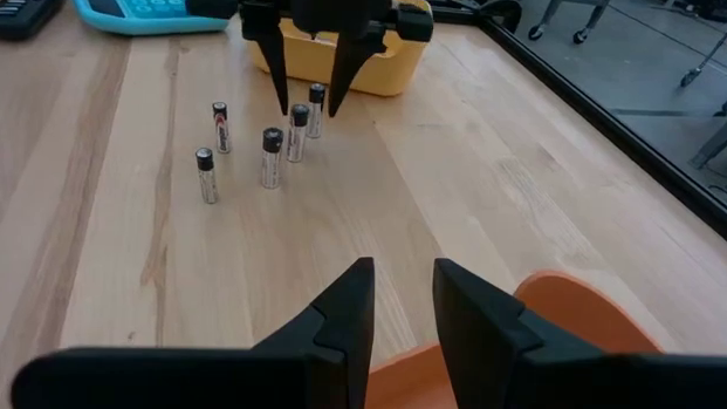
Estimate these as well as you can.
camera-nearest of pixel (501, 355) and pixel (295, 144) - pixel (501, 355)
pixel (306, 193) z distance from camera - 29.7 centimetres
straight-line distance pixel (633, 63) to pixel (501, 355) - 390.4 centimetres
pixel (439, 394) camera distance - 20.3 centimetres
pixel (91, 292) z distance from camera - 21.1 centimetres
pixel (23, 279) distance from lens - 21.0 centimetres
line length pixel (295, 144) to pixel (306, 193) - 4.4 centimetres
